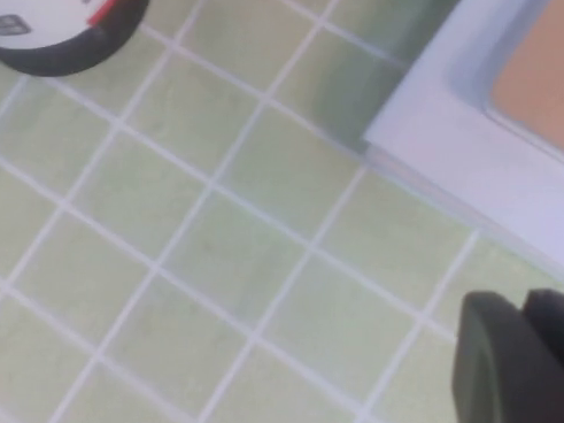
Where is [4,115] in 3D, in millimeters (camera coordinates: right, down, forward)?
(-118, -41, 291)

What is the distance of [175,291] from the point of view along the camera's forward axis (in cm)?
27.0

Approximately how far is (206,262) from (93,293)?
0.047 m

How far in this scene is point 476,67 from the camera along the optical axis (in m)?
0.252

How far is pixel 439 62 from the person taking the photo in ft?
0.831

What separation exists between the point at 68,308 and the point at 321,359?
0.102m

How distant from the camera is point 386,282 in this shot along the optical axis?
0.263 meters

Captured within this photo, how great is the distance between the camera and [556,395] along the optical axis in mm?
81

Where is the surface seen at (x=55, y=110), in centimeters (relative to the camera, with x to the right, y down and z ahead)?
(-9.5, -4.2, 28.9)

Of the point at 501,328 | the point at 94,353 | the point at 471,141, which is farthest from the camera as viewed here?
the point at 94,353

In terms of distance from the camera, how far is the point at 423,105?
251 millimetres

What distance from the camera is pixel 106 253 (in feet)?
0.904

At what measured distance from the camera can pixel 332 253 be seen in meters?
0.267

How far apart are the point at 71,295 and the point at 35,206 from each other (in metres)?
0.041

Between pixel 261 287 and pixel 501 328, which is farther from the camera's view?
pixel 261 287

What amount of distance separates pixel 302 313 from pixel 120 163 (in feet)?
0.315

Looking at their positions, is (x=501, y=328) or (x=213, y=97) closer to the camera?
(x=501, y=328)

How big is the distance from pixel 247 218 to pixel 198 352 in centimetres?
5.5

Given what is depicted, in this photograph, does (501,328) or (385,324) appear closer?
(501,328)

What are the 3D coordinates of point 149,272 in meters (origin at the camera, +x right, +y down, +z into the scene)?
(-0.052, 0.024, 0.272)

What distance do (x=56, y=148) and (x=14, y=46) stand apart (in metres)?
0.046

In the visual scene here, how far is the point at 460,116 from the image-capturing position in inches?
9.83

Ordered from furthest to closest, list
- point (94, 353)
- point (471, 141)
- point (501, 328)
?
point (94, 353) > point (471, 141) > point (501, 328)
